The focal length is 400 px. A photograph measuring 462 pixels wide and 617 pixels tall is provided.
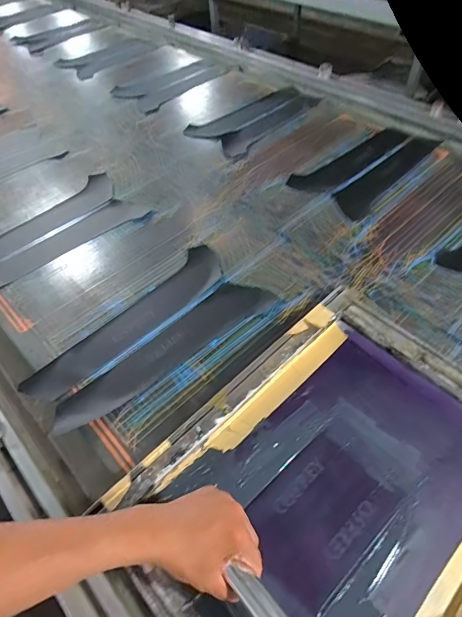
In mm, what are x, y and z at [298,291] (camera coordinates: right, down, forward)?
(129, -33, 777)

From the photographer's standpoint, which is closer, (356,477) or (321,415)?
(356,477)

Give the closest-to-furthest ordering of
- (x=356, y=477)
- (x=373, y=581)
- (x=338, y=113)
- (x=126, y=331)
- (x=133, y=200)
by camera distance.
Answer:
(x=373, y=581) → (x=356, y=477) → (x=126, y=331) → (x=133, y=200) → (x=338, y=113)

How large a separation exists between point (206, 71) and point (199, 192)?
31.10 inches

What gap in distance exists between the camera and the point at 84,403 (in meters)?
0.65

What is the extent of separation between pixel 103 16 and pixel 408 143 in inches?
66.29

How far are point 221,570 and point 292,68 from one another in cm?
151.8

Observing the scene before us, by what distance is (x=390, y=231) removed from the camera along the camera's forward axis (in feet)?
2.87

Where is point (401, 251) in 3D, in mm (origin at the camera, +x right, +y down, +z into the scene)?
(352, -118, 835)

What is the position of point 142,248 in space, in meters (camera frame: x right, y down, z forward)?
(-0.195, -0.132, 0.888)

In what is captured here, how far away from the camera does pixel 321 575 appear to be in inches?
19.34

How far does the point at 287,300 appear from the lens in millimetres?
766

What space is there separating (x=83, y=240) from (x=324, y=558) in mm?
767

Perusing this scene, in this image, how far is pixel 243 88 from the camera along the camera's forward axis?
1.36 metres

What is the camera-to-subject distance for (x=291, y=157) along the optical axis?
3.531 feet

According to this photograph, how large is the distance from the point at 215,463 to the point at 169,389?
0.484 feet

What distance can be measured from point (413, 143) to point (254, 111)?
0.48m

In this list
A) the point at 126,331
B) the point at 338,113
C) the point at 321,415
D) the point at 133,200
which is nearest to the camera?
the point at 321,415

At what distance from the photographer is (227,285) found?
805 millimetres

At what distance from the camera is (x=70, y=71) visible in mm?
1527

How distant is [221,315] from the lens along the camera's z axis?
756mm

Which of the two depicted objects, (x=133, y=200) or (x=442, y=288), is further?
(x=133, y=200)

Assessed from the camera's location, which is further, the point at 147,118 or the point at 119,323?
the point at 147,118
